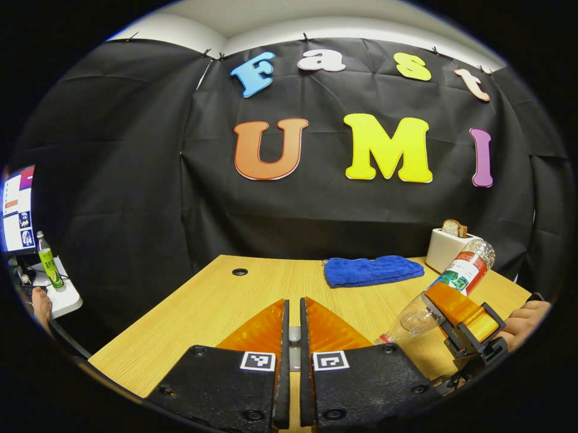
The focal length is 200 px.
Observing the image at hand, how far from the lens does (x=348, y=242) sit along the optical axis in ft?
2.172

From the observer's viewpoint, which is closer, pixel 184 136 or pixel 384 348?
pixel 384 348

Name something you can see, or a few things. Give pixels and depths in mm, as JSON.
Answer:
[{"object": "toaster", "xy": [446, 247], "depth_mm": 472}]

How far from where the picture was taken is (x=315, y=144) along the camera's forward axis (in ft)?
2.186

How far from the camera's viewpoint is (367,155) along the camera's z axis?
62.4 centimetres

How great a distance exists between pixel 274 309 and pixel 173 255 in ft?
2.578

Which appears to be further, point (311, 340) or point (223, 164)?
point (223, 164)

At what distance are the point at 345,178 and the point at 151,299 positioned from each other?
3.184 feet

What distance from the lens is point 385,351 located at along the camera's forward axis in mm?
58

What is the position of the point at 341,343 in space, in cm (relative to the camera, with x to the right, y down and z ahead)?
(2.6, 7.4, 7.6)

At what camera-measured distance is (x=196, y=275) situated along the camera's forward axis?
0.538 m

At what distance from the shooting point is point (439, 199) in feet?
1.853

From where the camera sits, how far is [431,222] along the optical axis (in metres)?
0.584

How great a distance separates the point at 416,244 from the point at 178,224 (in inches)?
38.75

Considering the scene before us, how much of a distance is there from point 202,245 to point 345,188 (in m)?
0.646

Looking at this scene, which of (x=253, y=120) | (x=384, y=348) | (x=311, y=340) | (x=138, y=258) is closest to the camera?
(x=384, y=348)

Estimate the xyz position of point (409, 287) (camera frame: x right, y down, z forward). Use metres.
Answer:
(0.347, 0.232, 0.446)

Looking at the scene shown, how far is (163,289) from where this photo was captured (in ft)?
2.183
